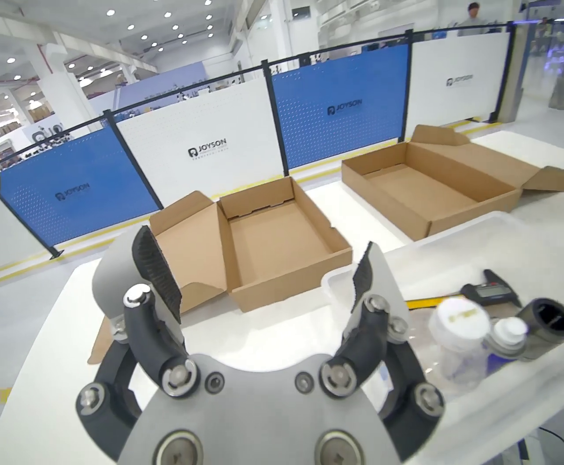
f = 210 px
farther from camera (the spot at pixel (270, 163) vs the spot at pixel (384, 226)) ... the spot at pixel (270, 163)
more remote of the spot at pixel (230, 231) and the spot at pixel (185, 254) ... the spot at pixel (230, 231)
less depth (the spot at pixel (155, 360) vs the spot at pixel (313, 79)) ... the spot at pixel (155, 360)
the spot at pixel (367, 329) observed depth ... 8 cm
